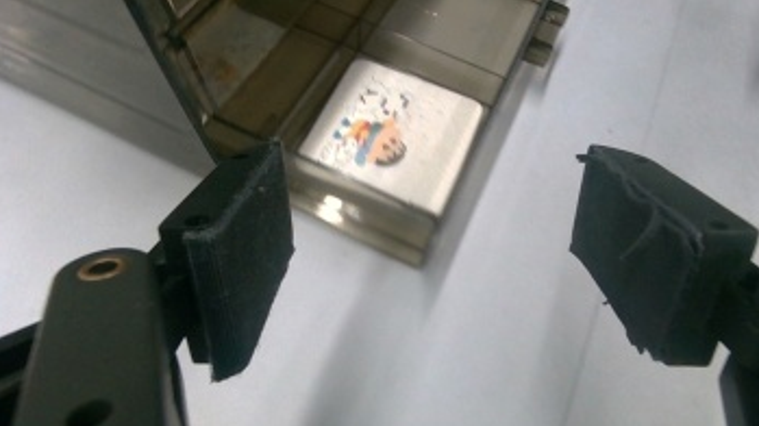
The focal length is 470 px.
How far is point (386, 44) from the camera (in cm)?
20.9
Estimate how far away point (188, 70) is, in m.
0.123
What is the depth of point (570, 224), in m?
0.177
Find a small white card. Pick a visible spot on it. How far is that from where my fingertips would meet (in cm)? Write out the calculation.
Where the fingertips would meet: pixel (423, 201), depth ≈ 10.8 cm
Small white card: pixel (394, 129), depth ≈ 18.7 cm
Ahead = object depth - fingertip depth = 18.7 - 10.8 = 7.9 cm
Right of the fingertips ≈ -0.8 cm
Down from the fingertips ≈ -3.2 cm
Distance = sqrt(ahead^2 + right^2 + down^2) = sqrt(7.9^2 + (-0.8)^2 + (-3.2)^2) = 8.6 cm
